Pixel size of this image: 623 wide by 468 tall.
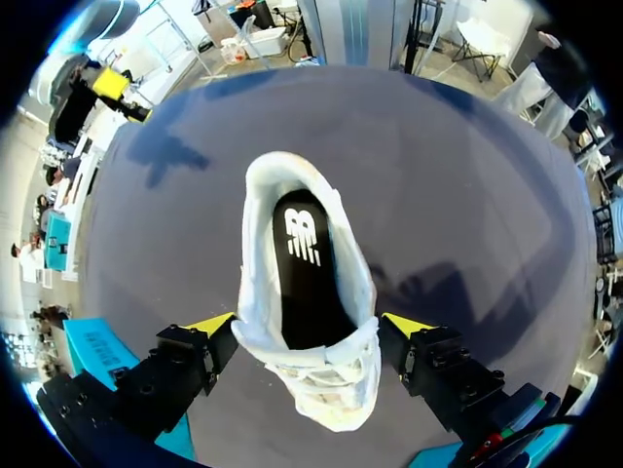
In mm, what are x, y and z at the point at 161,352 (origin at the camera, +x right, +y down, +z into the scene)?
(-60, 45, 57)

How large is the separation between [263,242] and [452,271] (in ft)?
0.711

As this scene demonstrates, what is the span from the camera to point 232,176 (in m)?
0.276

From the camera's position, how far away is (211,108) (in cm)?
32.0

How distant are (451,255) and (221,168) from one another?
34.2 centimetres

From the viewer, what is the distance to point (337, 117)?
0.865ft

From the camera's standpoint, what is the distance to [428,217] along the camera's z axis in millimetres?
219

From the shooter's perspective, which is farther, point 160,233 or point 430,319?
point 160,233

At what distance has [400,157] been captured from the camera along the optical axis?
0.238 m

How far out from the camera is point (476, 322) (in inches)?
7.25

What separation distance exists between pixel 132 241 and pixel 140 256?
0.051 m

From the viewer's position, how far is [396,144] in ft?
0.792

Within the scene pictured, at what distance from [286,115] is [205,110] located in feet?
0.641

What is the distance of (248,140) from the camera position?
0.928 ft

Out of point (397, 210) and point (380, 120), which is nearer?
point (397, 210)

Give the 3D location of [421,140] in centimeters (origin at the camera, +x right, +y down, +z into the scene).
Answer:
(15.8, -13.8, 23.6)

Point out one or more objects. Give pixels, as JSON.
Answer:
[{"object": "insole", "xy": [310, 283]}, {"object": "shoe", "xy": [326, 389]}]

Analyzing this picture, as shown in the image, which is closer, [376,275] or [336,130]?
[376,275]
